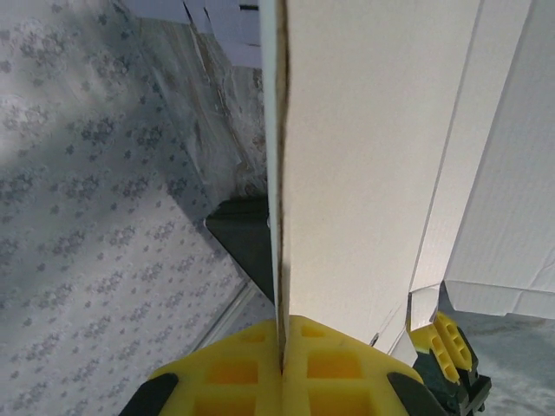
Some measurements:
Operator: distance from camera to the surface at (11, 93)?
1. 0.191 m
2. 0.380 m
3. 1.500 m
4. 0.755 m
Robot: 2. 0.380 m
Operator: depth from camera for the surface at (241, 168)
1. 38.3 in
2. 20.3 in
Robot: 2. 20.3 in
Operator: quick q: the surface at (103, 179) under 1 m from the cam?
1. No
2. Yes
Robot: 2. Yes
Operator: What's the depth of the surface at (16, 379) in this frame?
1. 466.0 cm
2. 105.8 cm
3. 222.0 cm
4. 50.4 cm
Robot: 4. 50.4 cm
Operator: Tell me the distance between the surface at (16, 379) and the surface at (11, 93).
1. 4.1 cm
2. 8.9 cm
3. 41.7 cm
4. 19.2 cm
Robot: 3. 41.7 cm
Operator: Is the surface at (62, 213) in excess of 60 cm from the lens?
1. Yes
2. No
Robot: 2. No
